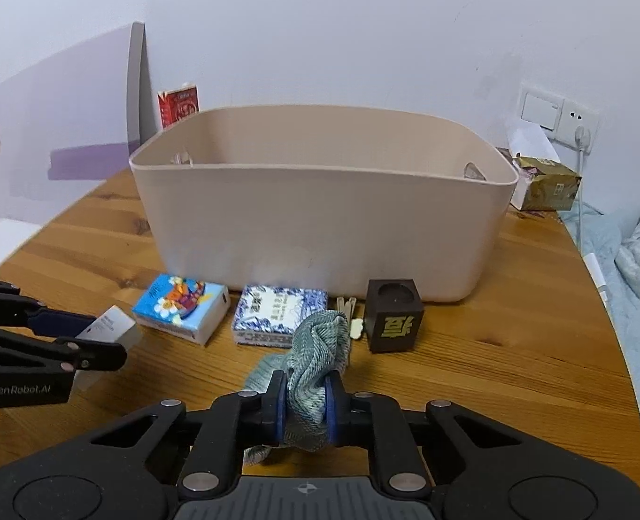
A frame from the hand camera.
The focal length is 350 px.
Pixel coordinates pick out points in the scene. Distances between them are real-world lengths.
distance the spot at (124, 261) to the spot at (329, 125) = 273 millimetres
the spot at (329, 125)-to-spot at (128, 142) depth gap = 311 millimetres
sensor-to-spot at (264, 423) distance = 86 millimetres
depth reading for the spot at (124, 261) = 333 millimetres
